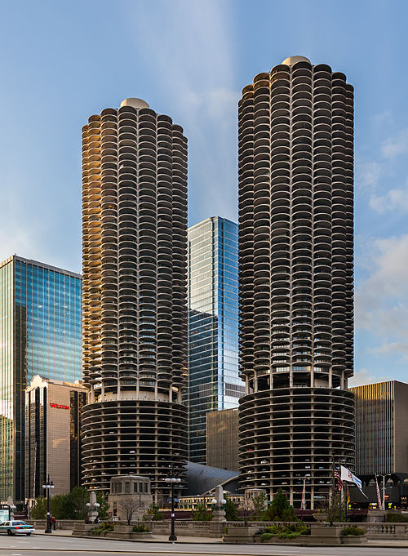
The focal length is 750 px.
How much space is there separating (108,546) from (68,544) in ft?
21.9

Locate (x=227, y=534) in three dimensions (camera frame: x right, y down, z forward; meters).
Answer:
(1.94, 21.33, 62.66)

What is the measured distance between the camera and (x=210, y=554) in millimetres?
43406

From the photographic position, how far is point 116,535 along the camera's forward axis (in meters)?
73.2

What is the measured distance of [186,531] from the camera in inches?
3137

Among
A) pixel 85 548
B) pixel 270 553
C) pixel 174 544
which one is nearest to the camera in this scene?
pixel 270 553

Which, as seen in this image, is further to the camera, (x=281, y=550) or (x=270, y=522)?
(x=270, y=522)

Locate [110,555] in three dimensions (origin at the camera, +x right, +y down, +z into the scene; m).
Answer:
(-5.44, 16.14, 43.78)

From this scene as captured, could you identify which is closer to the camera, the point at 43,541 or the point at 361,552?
the point at 361,552

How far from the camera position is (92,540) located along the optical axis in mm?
70000

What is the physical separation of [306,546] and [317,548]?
288cm

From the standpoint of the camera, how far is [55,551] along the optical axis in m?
49.1

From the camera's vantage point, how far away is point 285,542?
193ft

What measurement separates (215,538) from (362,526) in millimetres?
13577

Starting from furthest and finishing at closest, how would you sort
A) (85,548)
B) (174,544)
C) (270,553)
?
1. (174,544)
2. (85,548)
3. (270,553)

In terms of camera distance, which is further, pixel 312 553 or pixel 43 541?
pixel 43 541

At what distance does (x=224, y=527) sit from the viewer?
68.7 meters

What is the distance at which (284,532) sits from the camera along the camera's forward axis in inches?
2373

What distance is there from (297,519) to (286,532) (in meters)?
17.3

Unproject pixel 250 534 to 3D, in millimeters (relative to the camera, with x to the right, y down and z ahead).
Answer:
(3766, 20928, 61469)

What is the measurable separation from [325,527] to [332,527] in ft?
4.68

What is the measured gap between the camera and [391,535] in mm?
64500

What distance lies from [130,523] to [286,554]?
37834mm
